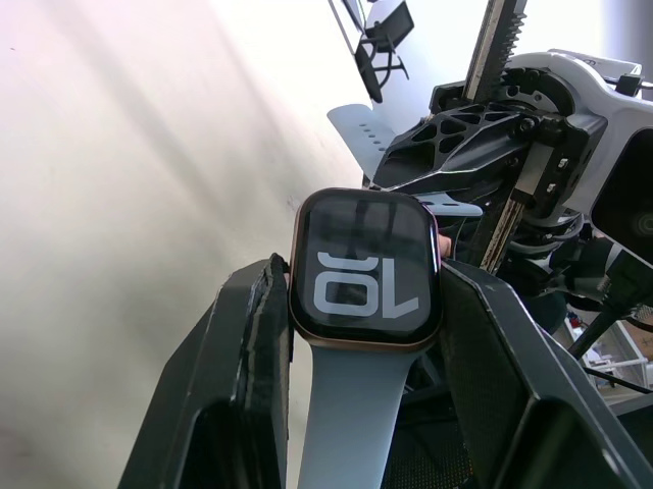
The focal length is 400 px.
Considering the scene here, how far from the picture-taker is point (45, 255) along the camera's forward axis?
0.327 feet

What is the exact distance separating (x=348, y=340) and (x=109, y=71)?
0.410 feet

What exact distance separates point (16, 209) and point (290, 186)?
15.4 cm

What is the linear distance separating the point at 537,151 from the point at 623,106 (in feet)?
0.100

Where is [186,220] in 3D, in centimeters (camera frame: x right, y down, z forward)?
(-5.2, -0.9, 15.0)

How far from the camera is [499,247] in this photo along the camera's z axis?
6.55 inches

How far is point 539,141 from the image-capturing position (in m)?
0.141

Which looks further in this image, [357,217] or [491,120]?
[491,120]

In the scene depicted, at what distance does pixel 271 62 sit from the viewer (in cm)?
27.1

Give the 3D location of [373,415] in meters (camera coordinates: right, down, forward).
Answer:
(0.011, 0.038, 0.089)

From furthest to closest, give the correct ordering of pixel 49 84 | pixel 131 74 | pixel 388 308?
pixel 131 74 > pixel 49 84 > pixel 388 308

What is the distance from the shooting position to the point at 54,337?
95 millimetres

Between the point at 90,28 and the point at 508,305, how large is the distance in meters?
0.156

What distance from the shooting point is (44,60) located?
116 millimetres

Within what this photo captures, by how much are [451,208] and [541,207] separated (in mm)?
53

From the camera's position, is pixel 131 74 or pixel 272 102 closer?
pixel 131 74

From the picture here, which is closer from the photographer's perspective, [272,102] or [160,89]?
[160,89]

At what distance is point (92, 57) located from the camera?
132mm

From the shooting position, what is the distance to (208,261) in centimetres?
15.4

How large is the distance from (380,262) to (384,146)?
6.1 centimetres

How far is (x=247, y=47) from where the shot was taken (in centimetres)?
24.3

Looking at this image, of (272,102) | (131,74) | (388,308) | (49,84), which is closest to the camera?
(388,308)

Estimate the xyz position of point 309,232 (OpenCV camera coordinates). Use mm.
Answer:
(-3, -3, 95)
